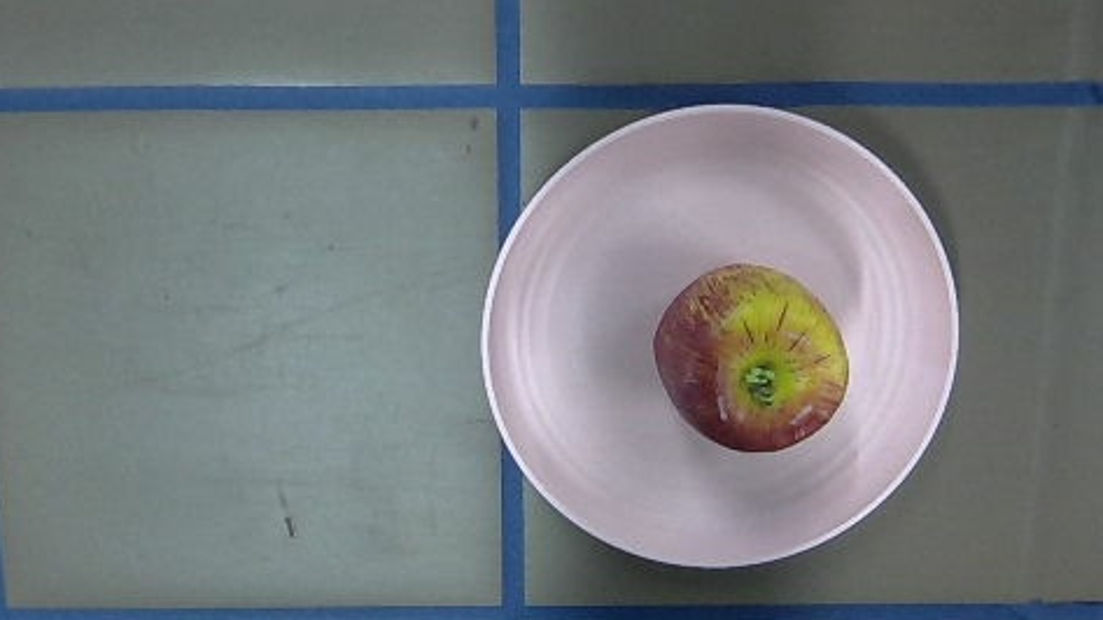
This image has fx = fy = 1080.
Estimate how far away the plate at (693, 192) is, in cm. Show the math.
Actual span ≈ 19.9 cm
Edges: (553, 503), (888, 168)
Span in the image = √((888 − 553)² + (503 − 168)²) = 474 px
Distance = focal length × actual span / span in the image = 1080 × 19.9 / 474 = 45.3 cm
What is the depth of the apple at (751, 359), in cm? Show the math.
Actual span ≈ 7.4 cm
Edges: (683, 291), (820, 428)
Span in the image = √((820 − 683)² + (428 − 291)²) = 194 px
Distance = focal length × actual span / span in the image = 1080 × 7.4 / 194 = 41.2 cm
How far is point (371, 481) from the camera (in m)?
0.491
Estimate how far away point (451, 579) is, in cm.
50.1
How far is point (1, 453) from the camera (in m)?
0.488
